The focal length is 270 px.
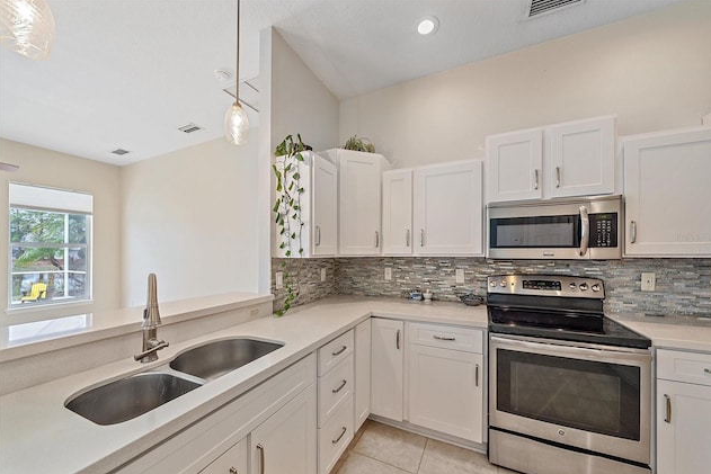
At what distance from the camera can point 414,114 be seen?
9.01 ft

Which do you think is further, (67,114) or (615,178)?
(67,114)

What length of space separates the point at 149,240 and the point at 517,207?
5.44 meters

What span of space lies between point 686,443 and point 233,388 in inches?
84.8

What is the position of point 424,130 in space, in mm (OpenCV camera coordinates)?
(675, -1049, 2698)

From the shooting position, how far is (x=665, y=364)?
1382 mm

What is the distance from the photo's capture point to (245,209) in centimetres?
376

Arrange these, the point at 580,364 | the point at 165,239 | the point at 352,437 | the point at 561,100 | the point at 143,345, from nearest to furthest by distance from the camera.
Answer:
1. the point at 143,345
2. the point at 580,364
3. the point at 352,437
4. the point at 561,100
5. the point at 165,239

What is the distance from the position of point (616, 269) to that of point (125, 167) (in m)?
7.07

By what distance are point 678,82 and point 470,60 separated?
4.69 feet

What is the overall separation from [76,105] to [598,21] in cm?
505

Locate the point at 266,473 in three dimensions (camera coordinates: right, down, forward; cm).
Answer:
(-35, 94, 109)

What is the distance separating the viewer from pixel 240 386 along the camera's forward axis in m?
0.98

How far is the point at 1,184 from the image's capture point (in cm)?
378

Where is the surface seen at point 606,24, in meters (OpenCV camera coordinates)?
(1.89, -1.60, 2.06)

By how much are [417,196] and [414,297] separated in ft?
3.04

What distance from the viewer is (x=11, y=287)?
3859mm

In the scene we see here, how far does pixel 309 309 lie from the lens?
87.4 inches

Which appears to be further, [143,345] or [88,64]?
[88,64]

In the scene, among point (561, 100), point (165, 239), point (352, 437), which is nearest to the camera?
point (352, 437)

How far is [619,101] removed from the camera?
2026 mm

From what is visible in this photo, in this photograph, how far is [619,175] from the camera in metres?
1.74

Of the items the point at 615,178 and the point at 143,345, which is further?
the point at 615,178
